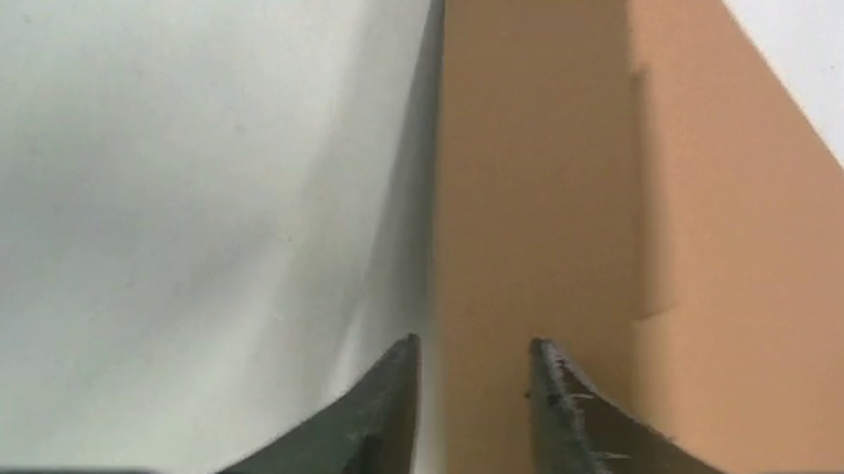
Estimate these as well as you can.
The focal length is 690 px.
what sideways move puts the gripper in line with the box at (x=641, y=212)? Tell me briefly. 3.9 cm right or so.
Estimate how far from the lens the box is. Tell me briefly. Approximately 15.7 cm.
